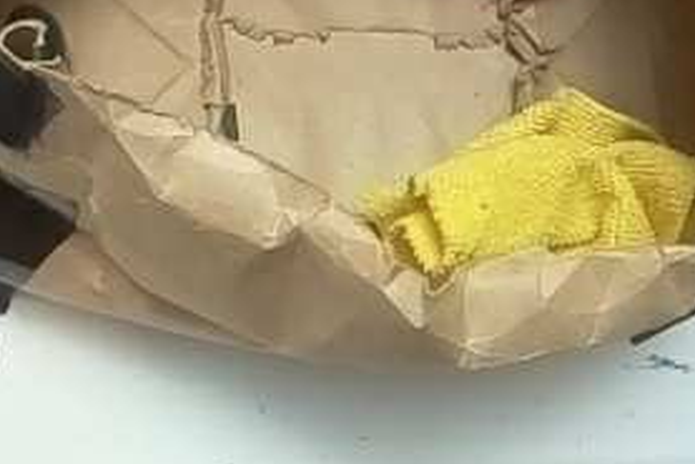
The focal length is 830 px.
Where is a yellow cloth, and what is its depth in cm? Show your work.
Location: (570, 176)
Endpoints: (359, 206), (687, 155)
Apparent span = √((687 − 359)² + (206 − 155)²) = 332 px
Actual span ≈ 10.2 cm
Depth = focal length × actual span ÷ apparent span = 830 × 10.2 ÷ 332 = 25.5 cm
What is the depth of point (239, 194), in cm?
18.4
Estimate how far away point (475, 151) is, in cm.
24.4
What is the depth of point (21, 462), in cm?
28.9
